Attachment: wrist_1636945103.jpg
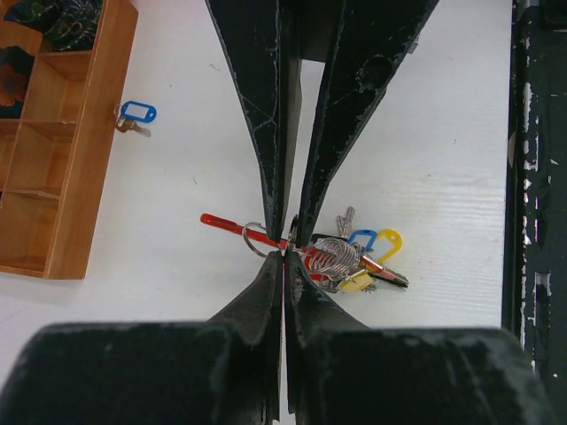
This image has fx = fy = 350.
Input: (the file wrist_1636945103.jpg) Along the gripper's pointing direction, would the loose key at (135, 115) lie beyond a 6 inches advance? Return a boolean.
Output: true
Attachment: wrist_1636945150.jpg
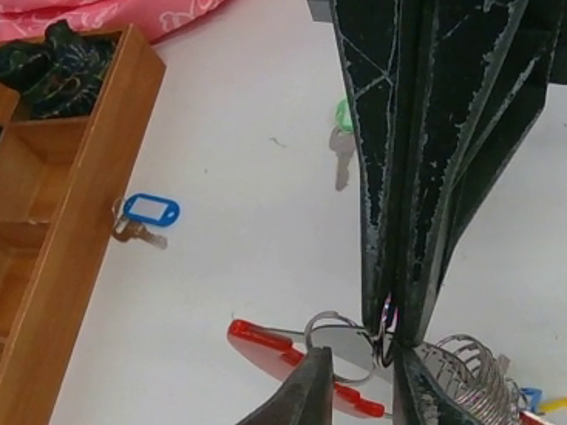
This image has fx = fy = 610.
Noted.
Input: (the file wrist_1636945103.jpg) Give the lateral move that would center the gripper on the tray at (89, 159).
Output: left: 8.7 inches
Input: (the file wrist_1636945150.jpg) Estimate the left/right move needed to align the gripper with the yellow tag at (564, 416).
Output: right: 4.1 inches
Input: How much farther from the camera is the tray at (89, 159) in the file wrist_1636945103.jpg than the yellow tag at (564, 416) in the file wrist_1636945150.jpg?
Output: 2.9 inches
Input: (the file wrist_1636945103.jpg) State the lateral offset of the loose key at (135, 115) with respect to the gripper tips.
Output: left: 7.0 inches
